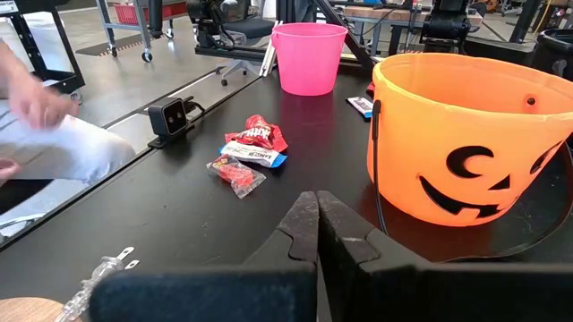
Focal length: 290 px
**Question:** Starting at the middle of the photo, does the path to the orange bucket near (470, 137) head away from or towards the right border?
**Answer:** towards

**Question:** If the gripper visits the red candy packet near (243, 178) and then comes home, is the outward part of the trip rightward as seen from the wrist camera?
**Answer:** no

